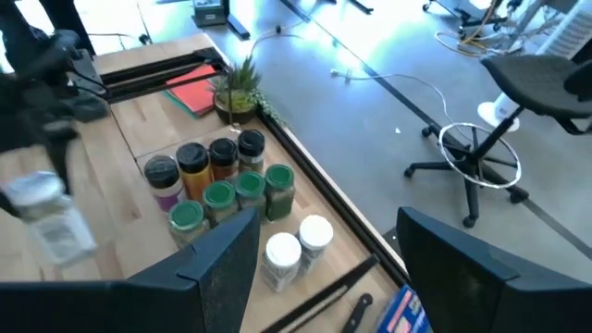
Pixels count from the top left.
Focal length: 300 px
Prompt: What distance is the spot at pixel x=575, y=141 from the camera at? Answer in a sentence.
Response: The camera sees the spot at pixel x=575, y=141 at a depth of 2.13 meters.

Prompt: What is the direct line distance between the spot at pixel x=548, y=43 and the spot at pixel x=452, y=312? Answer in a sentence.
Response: In the real scene, the spot at pixel x=548, y=43 and the spot at pixel x=452, y=312 are separated by 2.36 meters, point to point.

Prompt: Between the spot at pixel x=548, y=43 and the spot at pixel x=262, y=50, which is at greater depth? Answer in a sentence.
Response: Checking the spot at pixel x=548, y=43 against the spot at pixel x=262, y=50, the farther from the camera turns out to be the spot at pixel x=262, y=50.

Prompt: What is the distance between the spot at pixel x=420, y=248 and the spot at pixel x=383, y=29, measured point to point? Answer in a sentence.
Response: Going straight from the spot at pixel x=420, y=248 to the spot at pixel x=383, y=29 covers 3.11 meters.

